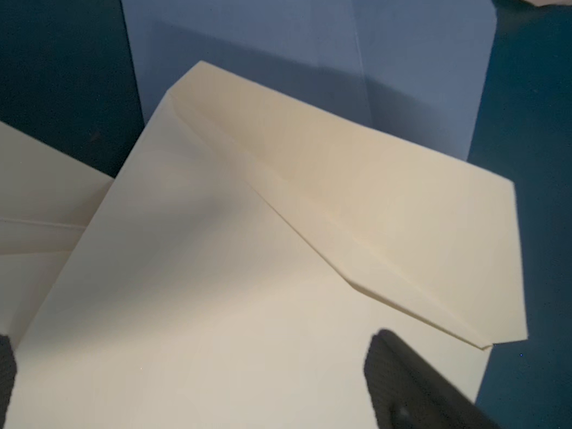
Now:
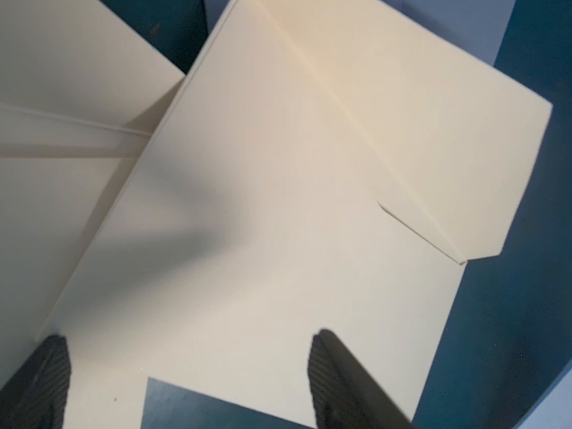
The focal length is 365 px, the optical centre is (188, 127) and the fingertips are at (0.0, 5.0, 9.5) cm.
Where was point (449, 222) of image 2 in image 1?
[457, 307]
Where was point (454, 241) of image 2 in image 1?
[470, 325]
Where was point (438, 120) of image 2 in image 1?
[397, 203]
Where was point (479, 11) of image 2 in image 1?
[447, 86]
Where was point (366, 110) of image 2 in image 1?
[317, 194]
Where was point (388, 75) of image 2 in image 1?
[331, 160]
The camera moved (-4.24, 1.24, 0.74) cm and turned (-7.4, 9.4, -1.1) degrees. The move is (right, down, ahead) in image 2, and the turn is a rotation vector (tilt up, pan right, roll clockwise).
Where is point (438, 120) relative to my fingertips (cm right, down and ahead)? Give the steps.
In image 1: (397, 203)
Lens distortion: small
Corrected for the turn = (397, 203) rotated by (7.4, -9.4, 1.1) degrees = (320, 154)
Disparity in x = 320 - 438 = -118 px
Pixels from centre = 320 - 188 = 132 px
Depth = (focal length * move right - pixels from centre * move ahead) / disparity = (365 * (-4.24) - 132 * 0.74) / (-118) = (-1547.6 - 97.68) / (-118) = -1645.28 / (-118) = 13.9 cm
Right of the camera = (x - centre x) * depth / focal length = (438 - 188) * 13.9 / 365 = 9.5 cm
Down from the camera = (y - centre y) * depth / focal length = (120 - 127) * 13.9 / 365 = -0.3 cm
Offset = (right, down, depth) - fingertips = (9.5, -0.3, 13.9) - (0.0, 5.0, 9.5) = (9.5, -5.3, 4.4) cm
Would the fingertips close on that exact spot? no
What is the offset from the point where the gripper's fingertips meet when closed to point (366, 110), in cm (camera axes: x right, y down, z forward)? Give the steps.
In image 1: (317, 194)
Lens distortion: small
Corrected for the turn = (317, 194) rotated by (7.4, -9.4, 1.1) degrees = (251, 146)
Disparity in x = 251 - 366 = -115 px
Pixels from centre = 251 - 188 = 63 px
Depth = (focal length * move right - pixels from centre * move ahead) / disparity = (365 * (-4.24) - 63 * 0.74) / (-115) = (-1547.6 - 46.62) / (-115) = -1594.22 / (-115) = 13.9 cm
Right of the camera = (x - centre x) * depth / focal length = (366 - 188) * 13.9 / 365 = 6.8 cm
Down from the camera = (y - centre y) * depth / focal length = (110 - 127) * 13.9 / 365 = -0.6 cm
Offset = (right, down, depth) - fingertips = (6.8, -0.6, 13.9) - (0.0, 5.0, 9.5) = (6.8, -5.6, 4.4) cm
Would the fingertips close on that exact spot? no
